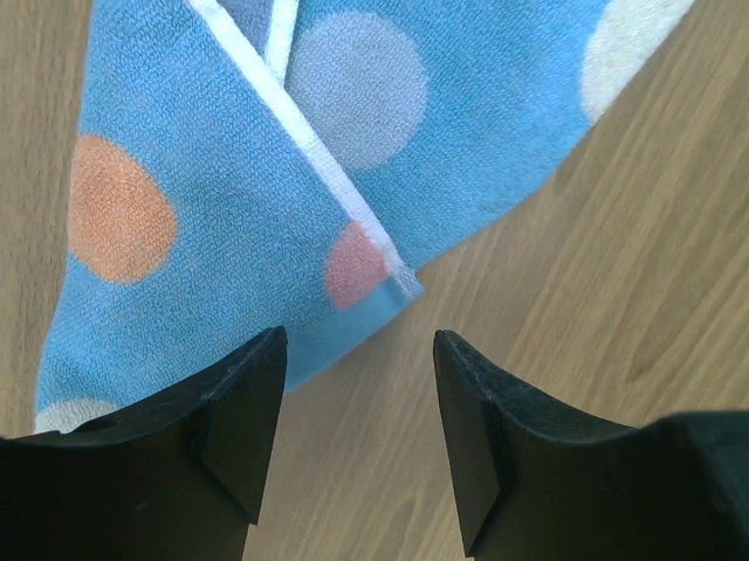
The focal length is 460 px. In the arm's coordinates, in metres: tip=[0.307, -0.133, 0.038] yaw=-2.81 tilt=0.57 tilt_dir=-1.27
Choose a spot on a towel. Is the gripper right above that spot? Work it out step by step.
Towel: pixel (282, 154)
Going straight down, the gripper lands at: (361, 311)
Error right in the picture ≈ -0.025 m
Error up in the picture ≈ 0.056 m
Picture right, in the arm's axes = (cos(yaw), sin(yaw)) = (cos(-2.81), sin(-2.81)) = (-0.946, -0.326)
Picture up, in the arm's axes = (-sin(yaw), cos(yaw)) = (0.326, -0.946)
Move = error right × picture right + error up × picture up = -0.025 × (-0.946, -0.326) + 0.056 × (0.326, -0.946) = (0.042, -0.045) m
Target = tip + move = (0.307, -0.133) + (0.042, -0.045) = (0.349, -0.178) m
Length of the move = √(0.042² + (-0.045)²) = 0.062 m
Lined up (within 0.02 m)? 0.062 ≥ 0.02, so no
